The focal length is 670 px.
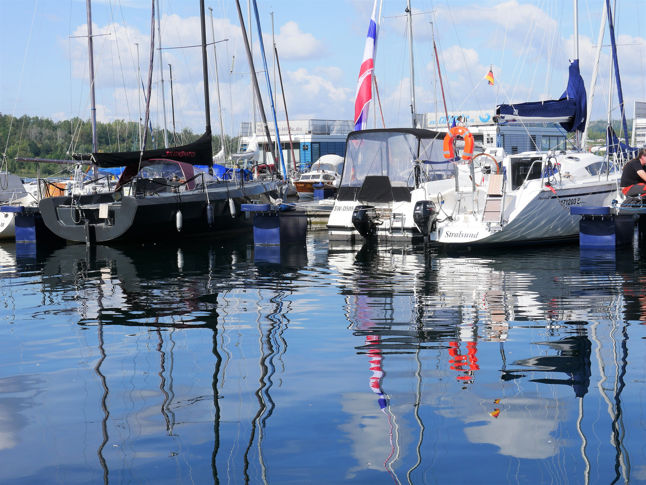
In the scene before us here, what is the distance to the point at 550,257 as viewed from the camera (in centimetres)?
1345

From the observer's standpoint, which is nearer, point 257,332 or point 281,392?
point 281,392

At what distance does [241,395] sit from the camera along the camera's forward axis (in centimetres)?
525

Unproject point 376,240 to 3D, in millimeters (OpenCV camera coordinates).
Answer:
(1326, -39, 16812)

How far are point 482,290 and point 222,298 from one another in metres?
3.73

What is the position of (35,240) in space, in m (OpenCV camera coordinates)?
(-7.92, -0.04, 18.59)

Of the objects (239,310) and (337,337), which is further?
(239,310)

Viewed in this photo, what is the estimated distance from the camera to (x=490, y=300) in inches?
349

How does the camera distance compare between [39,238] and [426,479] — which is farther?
[39,238]

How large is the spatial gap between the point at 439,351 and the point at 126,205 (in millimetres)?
11717

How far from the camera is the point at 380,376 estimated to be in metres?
5.61

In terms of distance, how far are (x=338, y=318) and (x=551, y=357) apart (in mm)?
2742

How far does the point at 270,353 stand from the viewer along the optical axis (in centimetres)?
650

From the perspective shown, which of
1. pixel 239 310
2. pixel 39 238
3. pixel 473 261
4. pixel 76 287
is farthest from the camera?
pixel 39 238

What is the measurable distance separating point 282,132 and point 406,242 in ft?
116

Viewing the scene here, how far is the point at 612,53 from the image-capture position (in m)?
19.5

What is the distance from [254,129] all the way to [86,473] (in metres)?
31.4

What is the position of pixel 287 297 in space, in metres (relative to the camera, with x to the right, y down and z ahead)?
(-0.51, 0.78, 9.69)

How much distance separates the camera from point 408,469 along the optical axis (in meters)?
3.92

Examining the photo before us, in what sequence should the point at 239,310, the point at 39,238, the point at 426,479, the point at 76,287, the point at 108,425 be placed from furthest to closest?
the point at 39,238
the point at 76,287
the point at 239,310
the point at 108,425
the point at 426,479

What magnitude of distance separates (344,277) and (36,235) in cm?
1108

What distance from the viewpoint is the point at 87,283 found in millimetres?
11461

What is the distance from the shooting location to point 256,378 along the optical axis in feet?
18.7
